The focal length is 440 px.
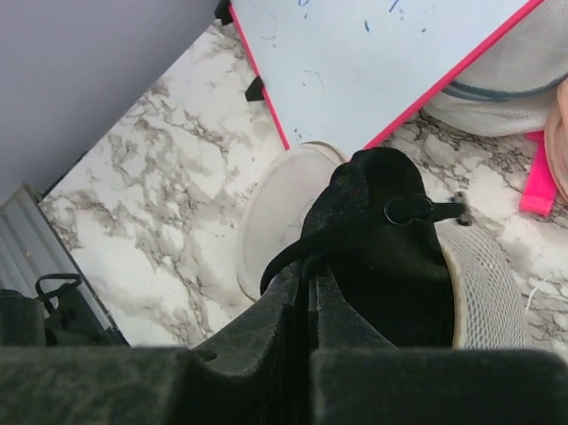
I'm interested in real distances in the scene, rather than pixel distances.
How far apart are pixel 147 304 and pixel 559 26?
0.494 meters

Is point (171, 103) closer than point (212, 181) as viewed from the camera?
No

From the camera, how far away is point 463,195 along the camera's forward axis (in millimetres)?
396

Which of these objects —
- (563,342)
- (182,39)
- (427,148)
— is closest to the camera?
(563,342)

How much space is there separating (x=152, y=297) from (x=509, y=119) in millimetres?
404

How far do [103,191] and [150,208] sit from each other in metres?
0.087

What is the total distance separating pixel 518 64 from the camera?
0.384m

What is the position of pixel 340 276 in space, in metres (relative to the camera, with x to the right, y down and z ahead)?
(0.019, 0.021, 0.141)

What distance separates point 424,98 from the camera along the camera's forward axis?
343 mm

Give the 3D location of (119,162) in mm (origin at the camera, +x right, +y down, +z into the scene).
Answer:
(-212, -64, 594)

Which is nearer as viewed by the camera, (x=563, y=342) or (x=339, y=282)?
(x=339, y=282)

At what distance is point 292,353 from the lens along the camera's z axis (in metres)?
0.092

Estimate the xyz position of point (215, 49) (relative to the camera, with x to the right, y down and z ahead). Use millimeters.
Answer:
(-90, -219, 601)

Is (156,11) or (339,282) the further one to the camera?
(156,11)

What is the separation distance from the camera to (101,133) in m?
0.667

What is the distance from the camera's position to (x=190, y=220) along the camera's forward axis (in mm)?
513

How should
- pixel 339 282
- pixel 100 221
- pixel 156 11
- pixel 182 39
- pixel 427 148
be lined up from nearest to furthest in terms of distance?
pixel 339 282 → pixel 427 148 → pixel 100 221 → pixel 156 11 → pixel 182 39

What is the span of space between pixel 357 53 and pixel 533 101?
0.532 ft

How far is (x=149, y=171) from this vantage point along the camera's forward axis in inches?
22.27

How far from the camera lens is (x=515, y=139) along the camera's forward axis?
0.395m

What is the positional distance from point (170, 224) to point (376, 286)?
1.347ft

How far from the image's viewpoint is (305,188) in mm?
440

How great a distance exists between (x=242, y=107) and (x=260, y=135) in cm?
5.3
